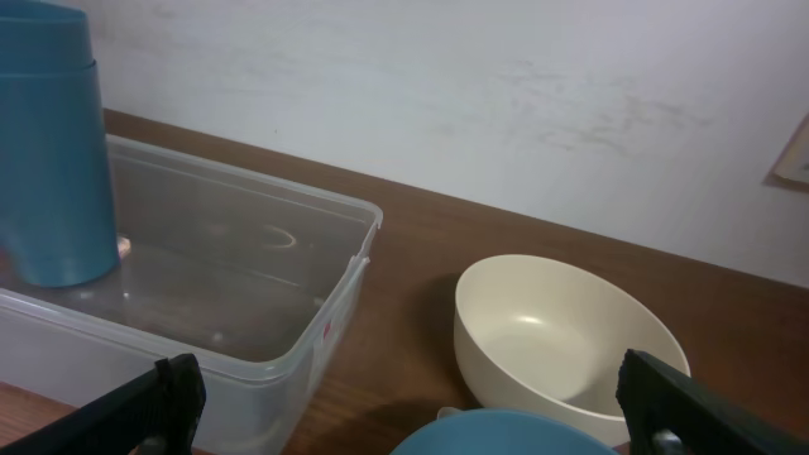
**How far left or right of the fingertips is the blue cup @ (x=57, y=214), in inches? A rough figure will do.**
Should be 10 in left.

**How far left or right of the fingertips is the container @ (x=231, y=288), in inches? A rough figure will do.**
Should be 6 in left.

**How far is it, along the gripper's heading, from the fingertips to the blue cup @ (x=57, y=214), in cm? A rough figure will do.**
It's 20 cm.

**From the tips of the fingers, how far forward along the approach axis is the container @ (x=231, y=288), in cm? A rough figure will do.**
The container @ (x=231, y=288) is 24 cm ahead.

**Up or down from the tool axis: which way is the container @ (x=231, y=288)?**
You'd move down.

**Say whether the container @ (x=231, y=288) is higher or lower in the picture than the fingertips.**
In the picture, the container @ (x=231, y=288) appears higher than the fingertips.

